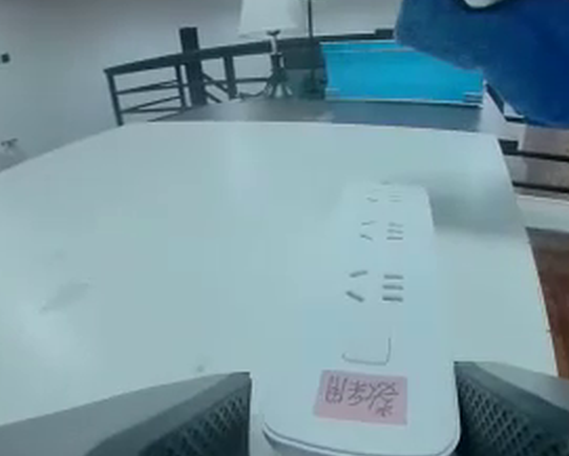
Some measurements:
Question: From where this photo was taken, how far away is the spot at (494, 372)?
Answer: 5.7 cm

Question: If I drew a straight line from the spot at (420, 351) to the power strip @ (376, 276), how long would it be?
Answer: 3.0 cm

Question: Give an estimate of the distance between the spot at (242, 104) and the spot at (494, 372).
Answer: 88.6 cm

